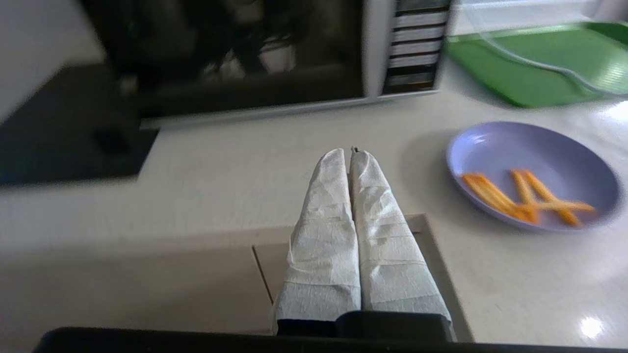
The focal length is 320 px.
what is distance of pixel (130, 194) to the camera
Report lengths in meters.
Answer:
About 0.426 m
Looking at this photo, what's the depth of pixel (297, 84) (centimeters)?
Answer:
About 50.8 cm
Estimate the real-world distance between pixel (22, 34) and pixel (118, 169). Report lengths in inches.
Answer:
About 25.3 in
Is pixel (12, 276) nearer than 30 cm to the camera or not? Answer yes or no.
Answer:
No
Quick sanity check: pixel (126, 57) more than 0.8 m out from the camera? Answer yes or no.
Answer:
No
